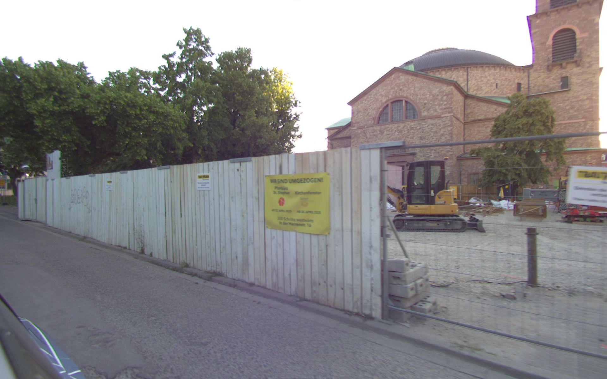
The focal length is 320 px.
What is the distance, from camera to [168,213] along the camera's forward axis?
6.64 meters

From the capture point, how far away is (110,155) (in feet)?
71.2

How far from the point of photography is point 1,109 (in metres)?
17.8

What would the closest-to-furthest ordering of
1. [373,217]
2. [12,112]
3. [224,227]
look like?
[373,217]
[224,227]
[12,112]

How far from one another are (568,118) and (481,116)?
13.1 metres

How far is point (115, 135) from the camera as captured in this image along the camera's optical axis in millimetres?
20030

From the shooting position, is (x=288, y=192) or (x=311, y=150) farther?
(x=288, y=192)

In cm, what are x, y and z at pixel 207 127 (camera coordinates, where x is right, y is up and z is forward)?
(-789, 515, 2732)

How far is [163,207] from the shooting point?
680cm

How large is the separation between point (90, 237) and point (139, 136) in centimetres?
1031

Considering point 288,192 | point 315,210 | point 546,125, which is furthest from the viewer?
point 546,125

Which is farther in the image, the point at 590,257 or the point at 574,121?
the point at 574,121

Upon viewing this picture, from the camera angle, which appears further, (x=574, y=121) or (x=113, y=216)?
(x=574, y=121)

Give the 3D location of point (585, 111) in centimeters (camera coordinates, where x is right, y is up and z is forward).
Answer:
(4163, 1095, 4580)

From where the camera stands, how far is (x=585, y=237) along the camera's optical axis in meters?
9.69

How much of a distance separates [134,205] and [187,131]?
19.5m

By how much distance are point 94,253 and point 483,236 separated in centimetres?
1122

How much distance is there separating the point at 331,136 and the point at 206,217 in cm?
6993

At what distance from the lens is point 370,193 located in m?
3.65

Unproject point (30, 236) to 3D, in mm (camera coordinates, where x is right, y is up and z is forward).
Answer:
(-9991, -1742, 11745)

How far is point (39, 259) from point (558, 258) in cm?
1155

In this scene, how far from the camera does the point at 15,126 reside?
2074 cm

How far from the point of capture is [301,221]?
14.2ft
